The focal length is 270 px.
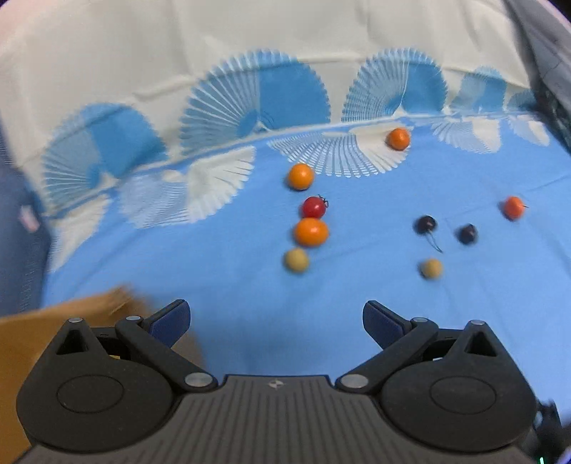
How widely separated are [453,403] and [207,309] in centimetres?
29.0

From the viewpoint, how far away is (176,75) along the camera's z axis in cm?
33.3

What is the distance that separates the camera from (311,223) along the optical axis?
0.318 meters

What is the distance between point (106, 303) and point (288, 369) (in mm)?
187

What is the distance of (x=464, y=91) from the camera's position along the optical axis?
0.444 metres

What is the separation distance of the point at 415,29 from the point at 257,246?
19.90 inches

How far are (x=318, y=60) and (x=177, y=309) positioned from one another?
435 mm

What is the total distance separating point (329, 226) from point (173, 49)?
35.5 cm

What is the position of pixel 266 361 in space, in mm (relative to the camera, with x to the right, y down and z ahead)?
(-13, 131, 261)

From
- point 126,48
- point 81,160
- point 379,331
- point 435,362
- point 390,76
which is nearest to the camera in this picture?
point 435,362

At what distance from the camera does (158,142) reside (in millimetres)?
394

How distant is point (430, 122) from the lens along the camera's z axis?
17.92 inches

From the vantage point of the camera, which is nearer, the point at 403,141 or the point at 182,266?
the point at 182,266

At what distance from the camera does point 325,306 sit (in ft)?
0.944

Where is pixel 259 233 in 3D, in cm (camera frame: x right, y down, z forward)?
(-2.5, -0.6, 35.0)

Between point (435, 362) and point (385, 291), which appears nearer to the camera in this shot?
point (435, 362)

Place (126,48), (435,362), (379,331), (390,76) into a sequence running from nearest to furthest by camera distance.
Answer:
(435,362), (379,331), (126,48), (390,76)

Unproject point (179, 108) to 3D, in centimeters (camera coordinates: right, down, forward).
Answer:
(-15.9, -20.7, 36.8)

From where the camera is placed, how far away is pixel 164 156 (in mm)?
416

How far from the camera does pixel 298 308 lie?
290 mm

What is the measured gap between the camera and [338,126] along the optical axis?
45.8cm

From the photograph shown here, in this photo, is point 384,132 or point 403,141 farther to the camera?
point 384,132

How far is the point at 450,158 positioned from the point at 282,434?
510mm
